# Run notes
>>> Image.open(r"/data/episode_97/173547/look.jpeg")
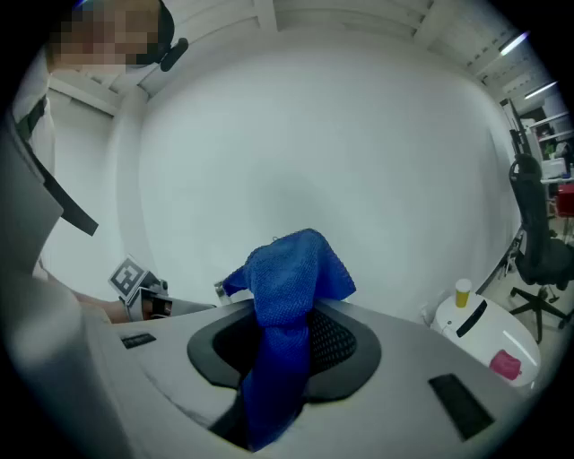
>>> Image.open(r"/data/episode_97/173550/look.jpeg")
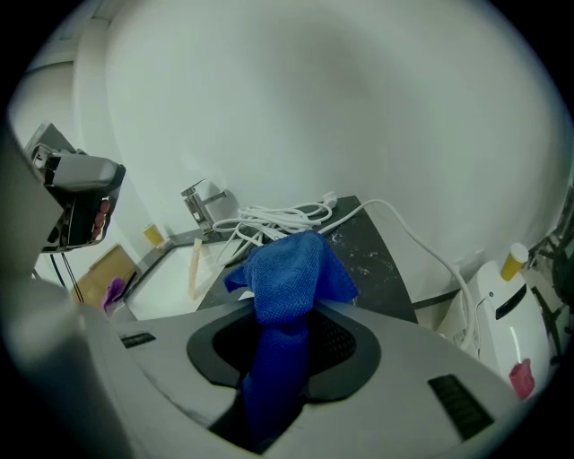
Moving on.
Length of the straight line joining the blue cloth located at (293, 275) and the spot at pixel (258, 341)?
The distance is about 5.5 centimeters.
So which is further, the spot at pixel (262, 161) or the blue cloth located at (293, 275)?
The more distant is the spot at pixel (262, 161).
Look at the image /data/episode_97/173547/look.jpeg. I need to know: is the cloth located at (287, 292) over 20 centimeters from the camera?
No.
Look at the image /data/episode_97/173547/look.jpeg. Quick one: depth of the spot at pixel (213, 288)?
Around 69.8 centimeters.
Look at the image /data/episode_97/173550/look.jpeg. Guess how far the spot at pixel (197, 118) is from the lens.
Estimated at 33.1 centimeters.
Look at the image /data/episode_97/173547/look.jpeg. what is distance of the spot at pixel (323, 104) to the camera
Depth: 62.1 centimeters.
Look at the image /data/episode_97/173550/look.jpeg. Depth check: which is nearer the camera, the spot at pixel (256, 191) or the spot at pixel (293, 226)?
The spot at pixel (293, 226).
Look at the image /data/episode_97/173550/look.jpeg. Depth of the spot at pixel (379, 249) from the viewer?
The camera is 17.4 centimeters from the spot at pixel (379, 249).
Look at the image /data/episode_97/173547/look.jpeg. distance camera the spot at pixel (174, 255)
Its depth is about 72.7 centimeters.
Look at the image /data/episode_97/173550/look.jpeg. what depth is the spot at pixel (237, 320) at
Roughly 6.4 centimeters from the viewpoint.
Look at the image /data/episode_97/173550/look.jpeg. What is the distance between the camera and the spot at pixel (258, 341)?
It's roughly 7.9 centimeters from the lens.
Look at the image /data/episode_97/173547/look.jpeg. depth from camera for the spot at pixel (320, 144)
Somewhere near 62.6 centimeters.
